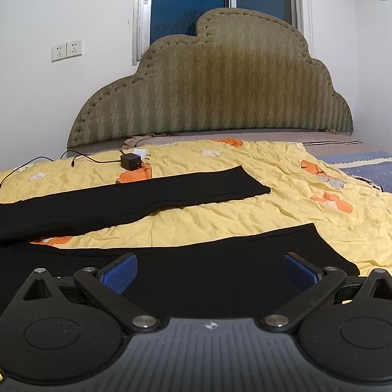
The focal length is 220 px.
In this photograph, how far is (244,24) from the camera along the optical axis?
1.022 metres

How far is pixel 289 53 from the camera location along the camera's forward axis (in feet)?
3.850

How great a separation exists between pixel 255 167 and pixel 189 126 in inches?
28.18

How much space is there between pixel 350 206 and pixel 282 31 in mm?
1315

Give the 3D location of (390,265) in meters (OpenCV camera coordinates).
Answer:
(0.298, 0.107, 0.238)

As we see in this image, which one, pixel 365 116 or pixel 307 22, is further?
pixel 365 116

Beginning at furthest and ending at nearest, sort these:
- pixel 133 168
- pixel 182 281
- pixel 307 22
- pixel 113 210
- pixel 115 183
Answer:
pixel 307 22 > pixel 133 168 > pixel 115 183 > pixel 113 210 > pixel 182 281

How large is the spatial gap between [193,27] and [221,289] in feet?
4.423

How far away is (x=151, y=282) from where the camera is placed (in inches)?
9.95

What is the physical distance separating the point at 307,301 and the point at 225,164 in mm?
581

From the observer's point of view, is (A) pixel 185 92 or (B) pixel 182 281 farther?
(A) pixel 185 92

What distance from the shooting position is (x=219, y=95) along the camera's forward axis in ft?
3.866

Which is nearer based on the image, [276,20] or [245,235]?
[245,235]

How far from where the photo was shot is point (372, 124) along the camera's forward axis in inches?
55.88

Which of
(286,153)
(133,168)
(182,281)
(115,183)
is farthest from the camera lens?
(286,153)

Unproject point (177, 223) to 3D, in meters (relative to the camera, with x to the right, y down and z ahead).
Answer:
(-0.031, 0.046, 0.376)

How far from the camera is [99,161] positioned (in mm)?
699

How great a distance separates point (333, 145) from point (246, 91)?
599mm

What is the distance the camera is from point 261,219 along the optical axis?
0.378 meters

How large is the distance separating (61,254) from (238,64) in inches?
50.02

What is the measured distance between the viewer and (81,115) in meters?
1.005

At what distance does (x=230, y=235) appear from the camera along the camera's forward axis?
0.341 metres

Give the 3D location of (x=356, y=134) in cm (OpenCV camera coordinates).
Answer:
(144.2, -57.3, 161.3)
